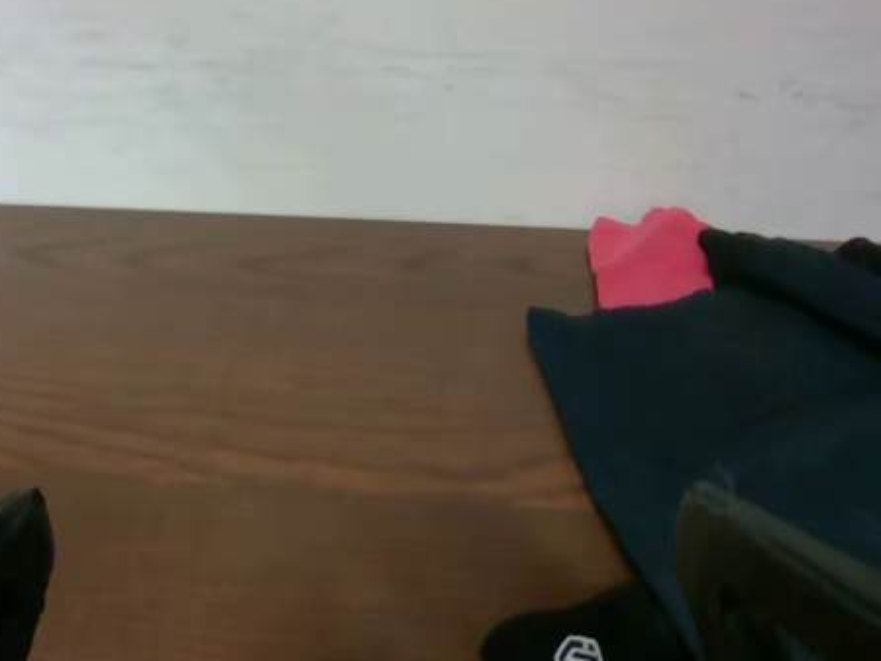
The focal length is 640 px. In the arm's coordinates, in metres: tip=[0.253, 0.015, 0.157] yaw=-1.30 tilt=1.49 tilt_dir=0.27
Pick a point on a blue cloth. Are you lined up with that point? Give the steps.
Blue cloth: at (791, 387)
Where the gripper would land if lowered straight down: below the image
Offset right in the image ~ 0.234 m
Offset up in the image ~ 0.216 m
Image right, in the arm's axes = (cos(yaw), sin(yaw)) = (cos(-1.30), sin(-1.30)) = (0.267, -0.964)
Image up, in the arm's axes = (-sin(yaw), cos(yaw)) = (0.964, 0.267)
Move = offset right * image right + offset up * image up = 0.234 * (0.267, -0.964) + 0.216 * (0.964, 0.267) = (0.271, -0.168) m
Target = tip + move = (0.253, 0.015) + (0.271, -0.168) = (0.524, -0.153) m
Length of the move = sqrt(0.271**2 + (-0.168)**2) = 0.319 m
Lined up (within 0.02 m)? 0.319 >= 0.02, so no
